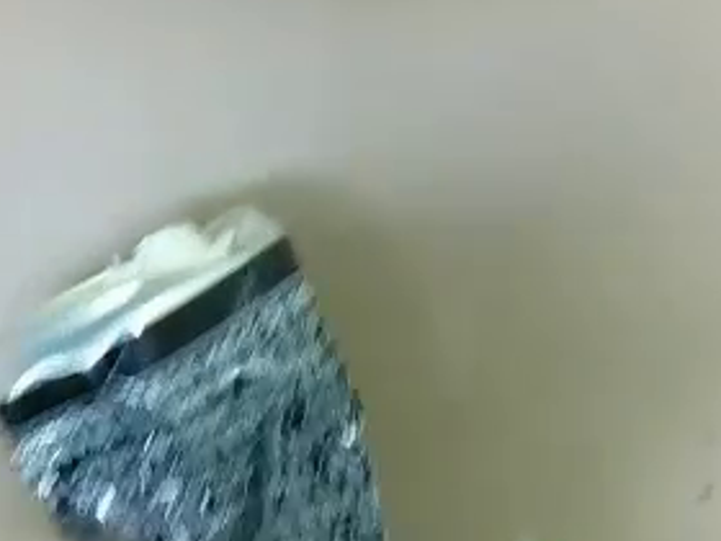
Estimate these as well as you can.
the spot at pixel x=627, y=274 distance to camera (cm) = 18
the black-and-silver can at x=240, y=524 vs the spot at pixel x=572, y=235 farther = spot at pixel x=572, y=235
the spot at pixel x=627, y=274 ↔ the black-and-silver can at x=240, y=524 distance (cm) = 9
